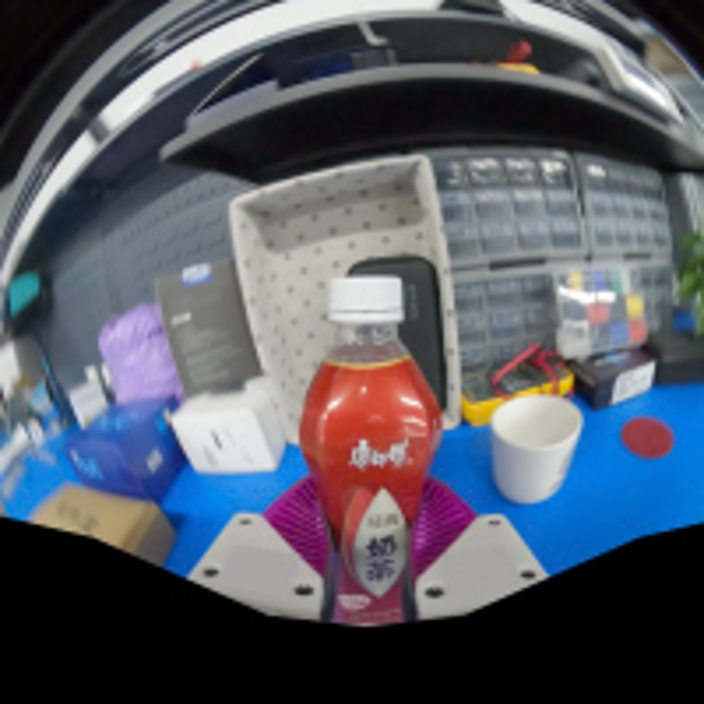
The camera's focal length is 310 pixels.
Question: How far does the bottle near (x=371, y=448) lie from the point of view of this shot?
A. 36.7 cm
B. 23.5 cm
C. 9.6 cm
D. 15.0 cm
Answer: C

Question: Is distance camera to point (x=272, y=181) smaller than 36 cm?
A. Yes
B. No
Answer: B

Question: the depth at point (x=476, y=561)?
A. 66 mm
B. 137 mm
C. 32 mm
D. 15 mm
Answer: A

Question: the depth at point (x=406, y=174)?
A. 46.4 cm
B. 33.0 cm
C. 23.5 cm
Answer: B

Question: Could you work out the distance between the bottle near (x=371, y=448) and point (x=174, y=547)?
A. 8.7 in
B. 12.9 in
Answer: B

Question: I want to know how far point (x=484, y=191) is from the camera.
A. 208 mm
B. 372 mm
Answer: B

